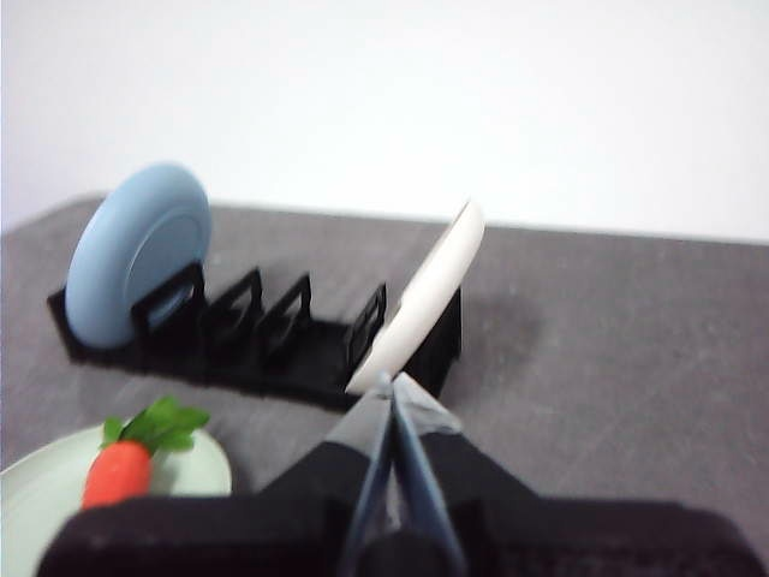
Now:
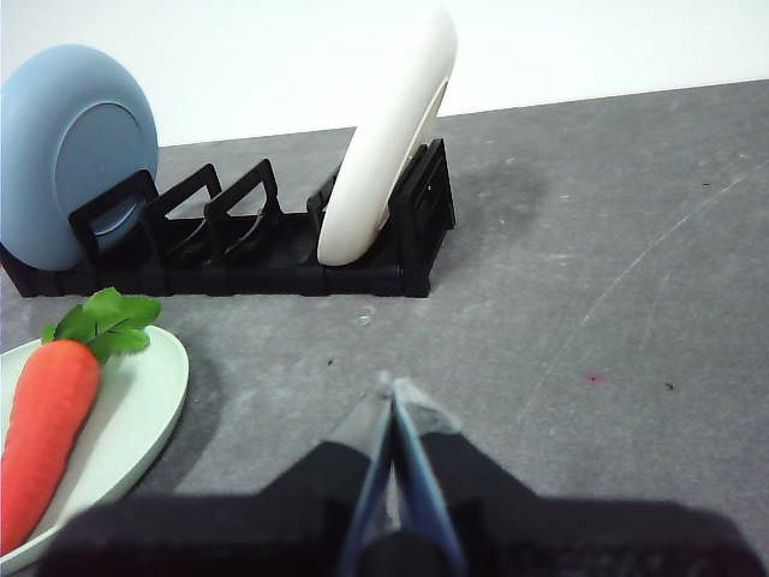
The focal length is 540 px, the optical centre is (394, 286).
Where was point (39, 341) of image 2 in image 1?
[100, 432]
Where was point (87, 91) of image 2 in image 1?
[165, 209]
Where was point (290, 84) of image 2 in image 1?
[324, 172]
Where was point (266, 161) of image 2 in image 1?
[306, 277]
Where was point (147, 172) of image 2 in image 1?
[198, 265]
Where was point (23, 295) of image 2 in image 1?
[71, 361]
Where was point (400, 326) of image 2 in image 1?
hidden
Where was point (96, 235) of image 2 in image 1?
[150, 322]
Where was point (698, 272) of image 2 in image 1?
[657, 450]
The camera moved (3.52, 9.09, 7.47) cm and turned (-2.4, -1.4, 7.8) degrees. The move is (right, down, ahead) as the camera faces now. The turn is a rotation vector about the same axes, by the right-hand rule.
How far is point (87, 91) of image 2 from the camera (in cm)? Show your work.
In image 1: (165, 209)
Lens distortion: small
With the camera's turn undone = (165, 209) rotated by (2.4, 1.4, -7.8) degrees = (169, 218)
Shift in y = 218 − 91 = 127 px
Pixels from centre = 218 − 286 = -68 px
Depth = (focal length × move down − pixels from centre × move ahead) / shift = (540 × 9.09 − (-68) × 7.47) / 127 = (4908.6 − (-507.96)) / 127 = 5416.56 / 127 = 42.7 cm
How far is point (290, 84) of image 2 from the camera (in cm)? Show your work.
In image 1: (324, 172)
Lens distortion: small
With the camera's turn undone = (324, 172) rotated by (2.4, 1.4, -7.8) degrees = (320, 158)
Shift in y = 158 − 84 = 74 px
Pixels from centre = 158 − 286 = -128 px
Depth = (focal length × move down − pixels from centre × move ahead) / shift = (540 × 9.09 − (-128) × 7.47) / 74 = (4908.6 − (-956.16)) / 74 = 5864.76 / 74 = 79.3 cm
